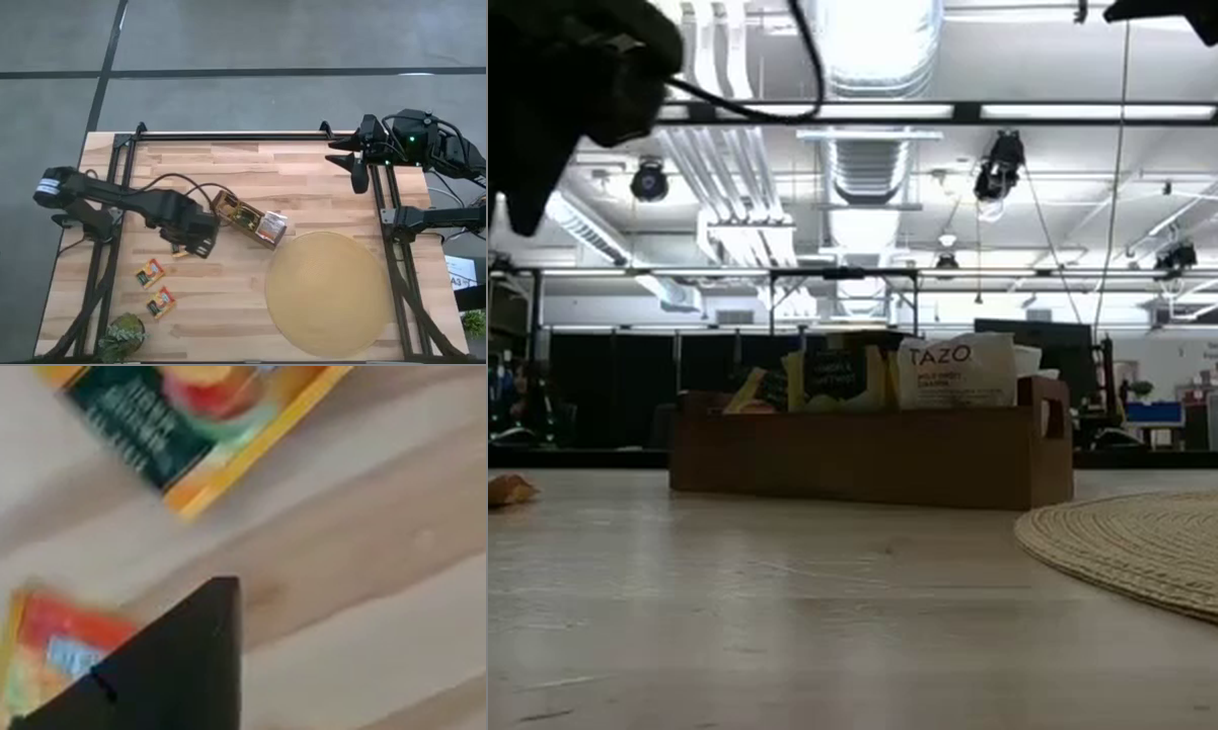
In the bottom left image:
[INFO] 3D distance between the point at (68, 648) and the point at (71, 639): 0.4 centimeters
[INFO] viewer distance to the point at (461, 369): 21.6 centimeters
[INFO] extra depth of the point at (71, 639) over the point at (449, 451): 3.6 centimeters
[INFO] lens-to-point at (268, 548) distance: 24.6 centimeters
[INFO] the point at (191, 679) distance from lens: 7.8 centimeters
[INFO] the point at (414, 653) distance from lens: 26.1 centimeters
